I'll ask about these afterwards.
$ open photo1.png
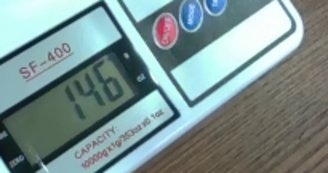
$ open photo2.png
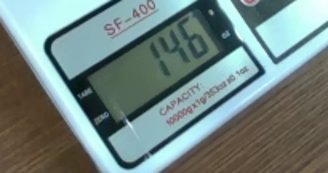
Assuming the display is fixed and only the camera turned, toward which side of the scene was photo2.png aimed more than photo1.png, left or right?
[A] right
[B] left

B

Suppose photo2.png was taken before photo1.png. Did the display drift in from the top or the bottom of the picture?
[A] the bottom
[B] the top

B

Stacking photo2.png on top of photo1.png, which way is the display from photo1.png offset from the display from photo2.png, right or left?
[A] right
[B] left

B

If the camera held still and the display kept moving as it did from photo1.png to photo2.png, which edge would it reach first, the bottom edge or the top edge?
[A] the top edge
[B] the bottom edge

A

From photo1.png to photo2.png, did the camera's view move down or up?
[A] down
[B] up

A

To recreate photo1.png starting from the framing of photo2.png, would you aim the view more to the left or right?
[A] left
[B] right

B

